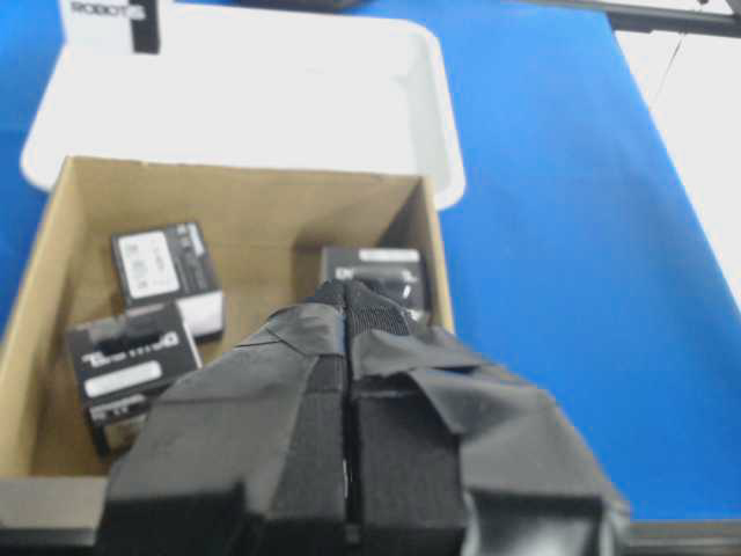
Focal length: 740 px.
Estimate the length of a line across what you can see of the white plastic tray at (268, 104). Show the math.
Real span ≈ 26.9 cm
Opposite edges: (44, 94), (452, 113)
Apparent span = sqrt((452 - 44)^2 + (113 - 94)^2) = 408 px
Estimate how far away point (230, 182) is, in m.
0.415
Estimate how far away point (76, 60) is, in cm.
50.3
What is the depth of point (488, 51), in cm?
62.9
